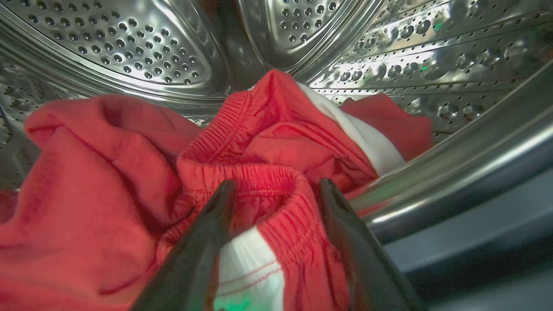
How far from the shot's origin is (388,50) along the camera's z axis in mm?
309

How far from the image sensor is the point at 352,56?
0.371 meters

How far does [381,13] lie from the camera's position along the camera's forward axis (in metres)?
0.308

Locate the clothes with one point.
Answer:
(95, 172)
